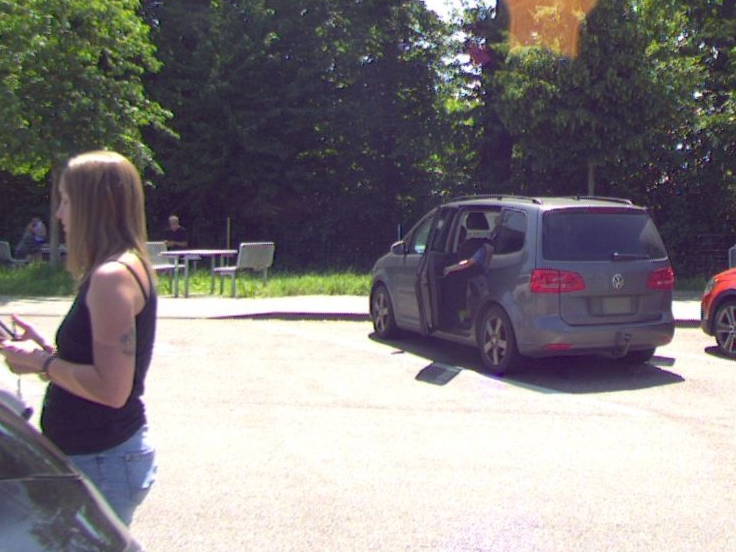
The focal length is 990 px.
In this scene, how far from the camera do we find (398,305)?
36.5 feet

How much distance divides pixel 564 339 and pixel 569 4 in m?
10.8

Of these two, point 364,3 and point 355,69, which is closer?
point 364,3

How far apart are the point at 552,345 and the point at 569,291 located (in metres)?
0.48

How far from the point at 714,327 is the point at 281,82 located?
19369 millimetres

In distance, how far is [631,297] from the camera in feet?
29.1

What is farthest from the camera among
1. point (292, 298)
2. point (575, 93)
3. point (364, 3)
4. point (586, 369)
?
point (364, 3)

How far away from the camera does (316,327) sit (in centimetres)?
1246

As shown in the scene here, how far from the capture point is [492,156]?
29.3m

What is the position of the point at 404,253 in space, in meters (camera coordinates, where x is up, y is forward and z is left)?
(0.24, 11.06, -0.42)

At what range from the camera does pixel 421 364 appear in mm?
9588

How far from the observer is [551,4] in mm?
18216

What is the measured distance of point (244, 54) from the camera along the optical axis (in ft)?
90.2

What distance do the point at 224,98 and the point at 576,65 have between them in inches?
497

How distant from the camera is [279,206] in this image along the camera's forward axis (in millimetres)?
28495

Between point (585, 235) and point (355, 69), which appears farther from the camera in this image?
point (355, 69)

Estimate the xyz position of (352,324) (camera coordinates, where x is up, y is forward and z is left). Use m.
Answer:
(-0.59, 12.76, 0.18)

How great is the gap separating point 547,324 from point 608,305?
63 centimetres

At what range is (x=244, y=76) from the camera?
26947 mm

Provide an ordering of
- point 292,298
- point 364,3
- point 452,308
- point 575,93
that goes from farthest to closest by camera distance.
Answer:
point 364,3 → point 575,93 → point 292,298 → point 452,308

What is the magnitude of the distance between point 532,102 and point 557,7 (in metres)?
1.76

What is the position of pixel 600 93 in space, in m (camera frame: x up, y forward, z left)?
(3.12, 17.17, -4.13)

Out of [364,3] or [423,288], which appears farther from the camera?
[364,3]
